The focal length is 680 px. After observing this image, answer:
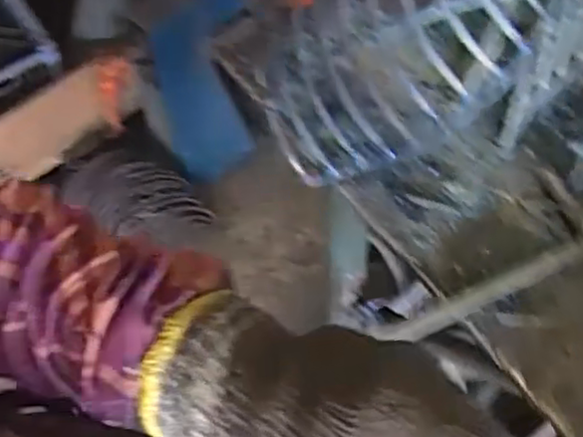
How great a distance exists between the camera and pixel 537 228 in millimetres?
447

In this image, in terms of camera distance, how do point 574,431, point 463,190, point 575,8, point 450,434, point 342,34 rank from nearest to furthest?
point 450,434 → point 574,431 → point 575,8 → point 463,190 → point 342,34

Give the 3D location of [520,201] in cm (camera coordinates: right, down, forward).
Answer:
(16.0, -1.2, 45.7)

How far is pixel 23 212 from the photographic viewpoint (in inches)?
12.31

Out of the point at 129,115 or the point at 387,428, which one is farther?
the point at 129,115

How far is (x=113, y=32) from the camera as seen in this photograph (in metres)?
1.365

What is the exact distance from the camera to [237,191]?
154.3 centimetres

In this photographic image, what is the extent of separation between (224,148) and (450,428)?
1.379 meters

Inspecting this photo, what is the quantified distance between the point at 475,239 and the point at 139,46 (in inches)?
38.07

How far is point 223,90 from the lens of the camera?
1.424 m

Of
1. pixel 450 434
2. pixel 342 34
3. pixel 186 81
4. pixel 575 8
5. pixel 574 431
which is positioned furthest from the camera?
pixel 186 81

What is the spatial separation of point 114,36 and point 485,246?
1.095 m

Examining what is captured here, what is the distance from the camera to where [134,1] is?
1329mm

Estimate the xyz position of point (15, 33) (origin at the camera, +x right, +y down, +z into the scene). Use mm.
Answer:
(-598, -408, 1569)

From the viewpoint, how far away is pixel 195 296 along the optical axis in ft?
0.973

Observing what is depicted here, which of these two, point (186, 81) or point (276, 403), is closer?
point (276, 403)

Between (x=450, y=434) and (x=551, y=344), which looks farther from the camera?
(x=551, y=344)

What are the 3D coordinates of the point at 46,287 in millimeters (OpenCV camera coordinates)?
(-100, 28, 296)

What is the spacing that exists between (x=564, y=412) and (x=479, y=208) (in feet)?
0.482

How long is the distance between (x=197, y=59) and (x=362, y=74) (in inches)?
35.35

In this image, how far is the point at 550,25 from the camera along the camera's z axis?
0.404 meters

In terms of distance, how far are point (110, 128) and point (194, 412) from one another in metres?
1.328

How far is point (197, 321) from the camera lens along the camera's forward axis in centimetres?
28.3
